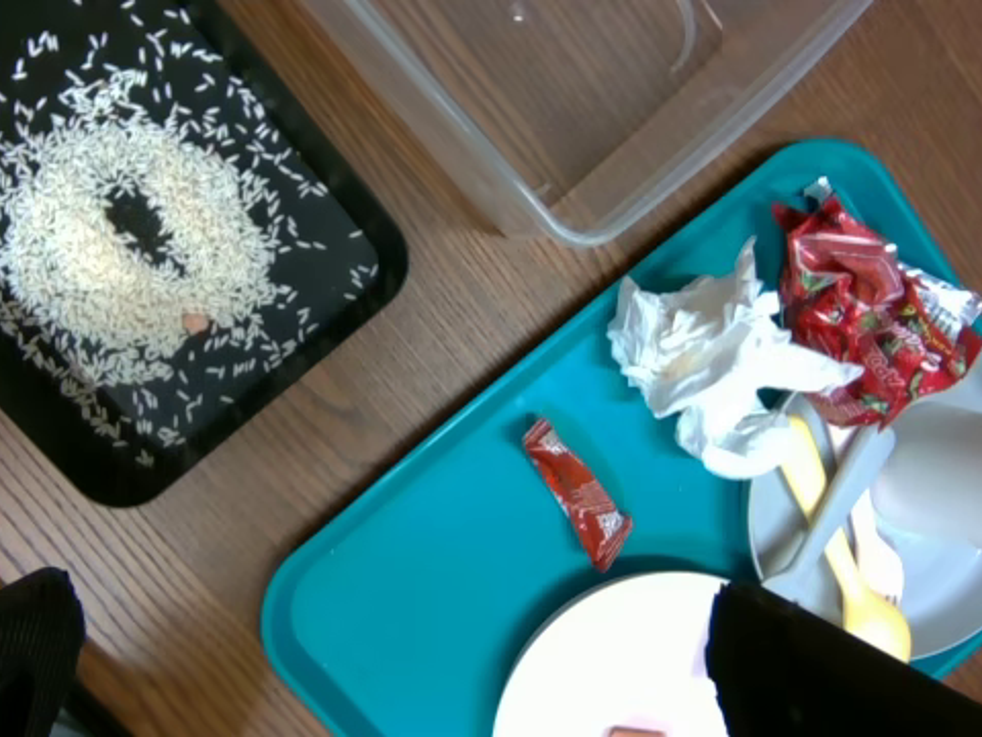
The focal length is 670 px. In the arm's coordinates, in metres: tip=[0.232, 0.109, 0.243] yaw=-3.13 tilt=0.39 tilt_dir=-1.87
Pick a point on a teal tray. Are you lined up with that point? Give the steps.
Teal tray: pixel (416, 594)
Where the gripper would land: (334, 393)
Gap right in the picture ≈ 0.044 m
Gap up in the picture ≈ -0.109 m
Picture right, in the arm's axes = (cos(yaw), sin(yaw)) = (cos(-3.13), sin(-3.13)) = (-1.000, -0.012)
Picture up, in the arm's axes = (-sin(yaw), cos(yaw)) = (0.012, -1.000)
Move = gap right × picture right + gap up × picture up = 0.044 × (-1.000, -0.012) + (-0.109) × (0.012, -1.000) = (-0.045, 0.108) m
Target = tip + move = (0.232, 0.109) + (-0.045, 0.108) = (0.187, 0.217) m
Distance to move = √((-0.045)² + 0.108²) = 0.117 m
Lined up (within 0.02 m)? 0.117 ≥ 0.02, so no
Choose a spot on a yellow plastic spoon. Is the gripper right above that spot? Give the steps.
Yellow plastic spoon: pixel (874, 621)
Where the gripper would land: (334, 393)
Gap right in the picture ≈ 0.293 m
Gap up in the picture ≈ -0.122 m
Picture right, in the arm's axes = (cos(yaw), sin(yaw)) = (cos(-3.13), sin(-3.13)) = (-1.000, -0.012)
Picture up, in the arm's axes = (-sin(yaw), cos(yaw)) = (0.012, -1.000)
Move = gap right × picture right + gap up × picture up = 0.293 × (-1.000, -0.012) + (-0.122) × (0.012, -1.000) = (-0.294, 0.118) m
Target = tip + move = (0.232, 0.109) + (-0.294, 0.118) = (-0.062, 0.227) m
Distance to move = √((-0.294)² + 0.118²) = 0.317 m
Lined up (within 0.02 m)? 0.317 ≥ 0.02, so no
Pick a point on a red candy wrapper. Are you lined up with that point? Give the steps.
Red candy wrapper: pixel (602, 525)
Where the gripper would land: (334, 393)
Gap right in the picture ≈ 0.139 m
Gap up in the picture ≈ -0.068 m
Picture right, in the arm's axes = (cos(yaw), sin(yaw)) = (cos(-3.13), sin(-3.13)) = (-1.000, -0.012)
Picture up, in the arm's axes = (-sin(yaw), cos(yaw)) = (0.012, -1.000)
Move = gap right × picture right + gap up × picture up = 0.139 × (-1.000, -0.012) + (-0.068) × (0.012, -1.000) = (-0.140, 0.066) m
Target = tip + move = (0.232, 0.109) + (-0.140, 0.066) = (0.092, 0.175) m
Distance to move = √((-0.140)² + 0.066²) = 0.155 m
Lined up (within 0.02 m)? 0.155 ≥ 0.02, so no
